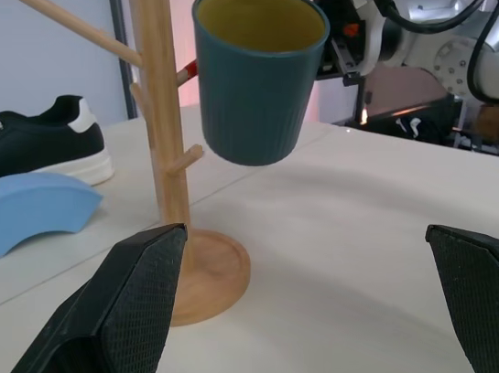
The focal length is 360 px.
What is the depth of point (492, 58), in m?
0.304
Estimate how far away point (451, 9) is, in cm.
29.9
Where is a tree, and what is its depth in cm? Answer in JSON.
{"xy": [157, 100], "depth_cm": 23.7}
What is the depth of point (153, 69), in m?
0.227
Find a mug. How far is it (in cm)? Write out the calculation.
Location: (258, 77)
Opposite edges: (199, 78), (315, 78)
Size in pixels = 315 − 199 = 116 px
Actual size ≈ 7.2 cm
Distance = focal length × actual size / size in pixels = 360 × 7.2 / 116 = 22.3 cm
